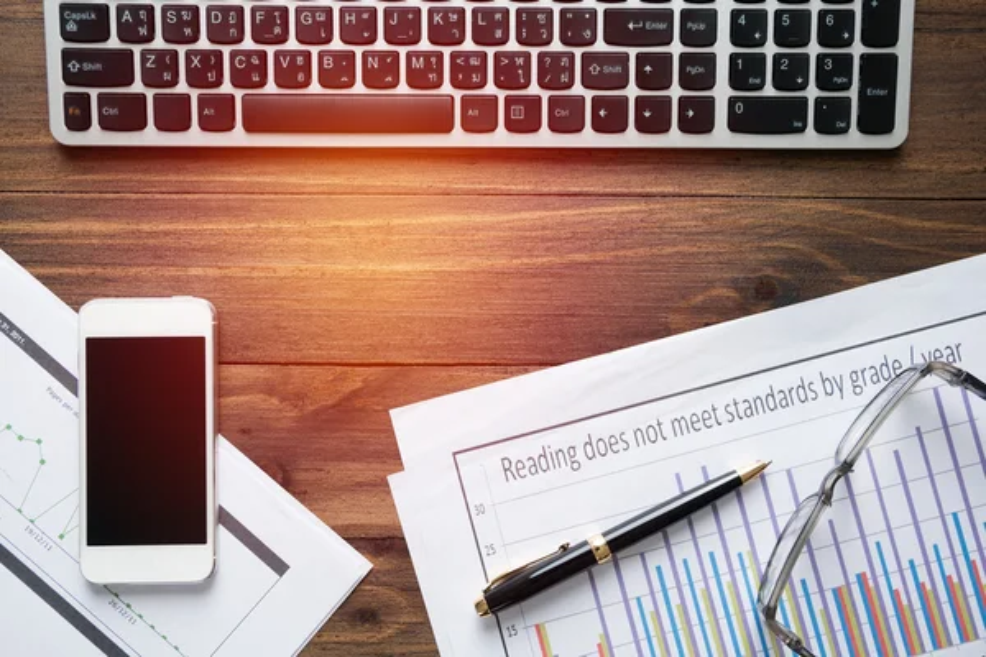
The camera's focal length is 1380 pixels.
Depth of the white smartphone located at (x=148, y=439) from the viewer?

59.9cm

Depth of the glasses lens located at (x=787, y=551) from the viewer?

60.0cm

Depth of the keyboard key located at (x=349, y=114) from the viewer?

58.0cm

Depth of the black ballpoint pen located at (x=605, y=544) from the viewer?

59.1cm

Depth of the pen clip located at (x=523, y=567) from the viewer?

59.7cm

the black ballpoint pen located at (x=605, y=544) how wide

1.1cm

